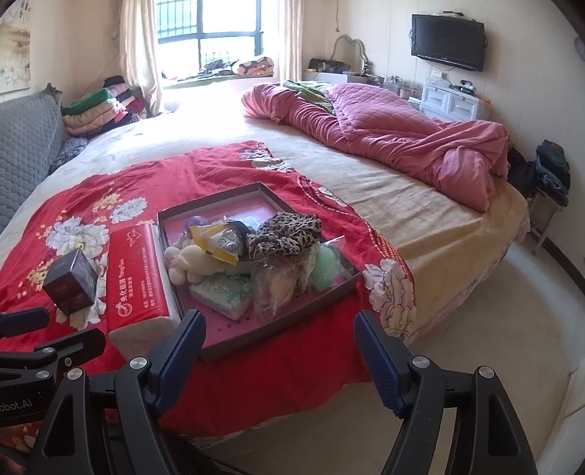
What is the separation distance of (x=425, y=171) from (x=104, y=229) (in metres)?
0.84

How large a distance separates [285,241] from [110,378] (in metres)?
0.22

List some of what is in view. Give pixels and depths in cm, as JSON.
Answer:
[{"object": "tray", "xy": [347, 289], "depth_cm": 31.3}, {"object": "red blanket", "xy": [215, 167], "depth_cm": 59.7}]

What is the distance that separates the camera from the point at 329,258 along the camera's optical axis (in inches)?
12.33

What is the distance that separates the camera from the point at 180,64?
2.53m

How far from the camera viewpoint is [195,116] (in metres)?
1.29

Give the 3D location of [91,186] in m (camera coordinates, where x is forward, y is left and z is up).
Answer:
(0.565, 0.630, 0.172)

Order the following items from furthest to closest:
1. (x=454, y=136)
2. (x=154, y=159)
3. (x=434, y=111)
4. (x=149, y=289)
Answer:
(x=434, y=111), (x=154, y=159), (x=454, y=136), (x=149, y=289)

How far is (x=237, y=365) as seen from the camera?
242mm

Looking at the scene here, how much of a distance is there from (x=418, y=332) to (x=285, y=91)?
3.566 feet

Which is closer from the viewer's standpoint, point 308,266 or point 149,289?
point 149,289

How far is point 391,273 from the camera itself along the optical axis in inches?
13.46

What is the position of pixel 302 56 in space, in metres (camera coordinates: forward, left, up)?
(2.663, -0.171, 2.488)

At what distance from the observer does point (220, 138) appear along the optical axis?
0.89 meters

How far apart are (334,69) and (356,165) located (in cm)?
289.1

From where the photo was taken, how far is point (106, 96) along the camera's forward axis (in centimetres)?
124.8

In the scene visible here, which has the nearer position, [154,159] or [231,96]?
[154,159]

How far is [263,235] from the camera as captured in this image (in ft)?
0.92
